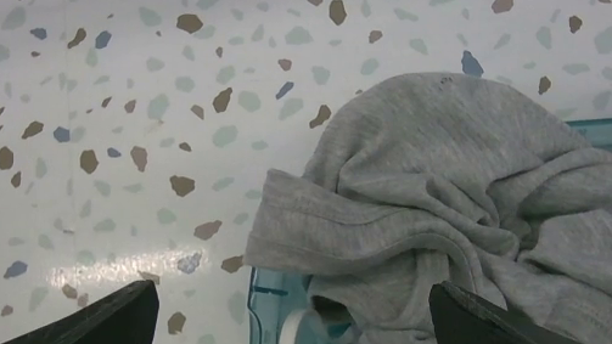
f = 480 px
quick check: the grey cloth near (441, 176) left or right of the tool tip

right

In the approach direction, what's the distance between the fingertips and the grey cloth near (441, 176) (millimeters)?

approx. 73 millimeters

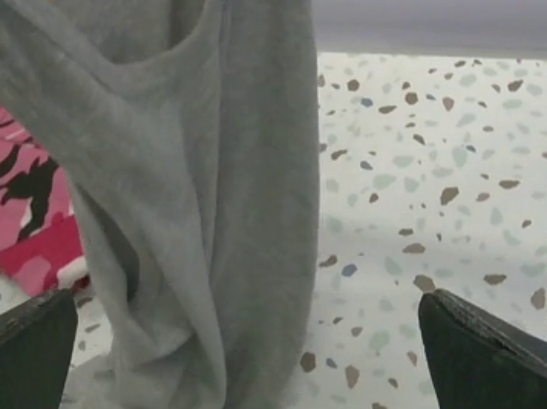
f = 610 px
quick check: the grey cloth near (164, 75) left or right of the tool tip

left

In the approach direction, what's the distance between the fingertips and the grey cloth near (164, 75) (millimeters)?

approx. 152 millimeters

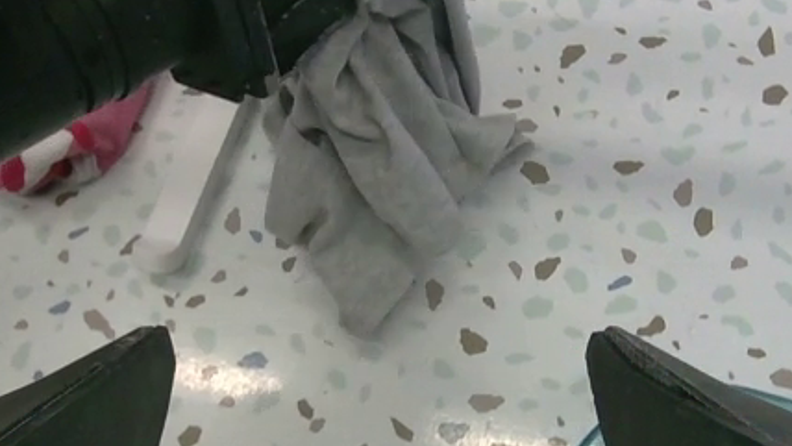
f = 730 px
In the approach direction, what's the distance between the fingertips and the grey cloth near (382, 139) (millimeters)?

approx. 230 millimeters

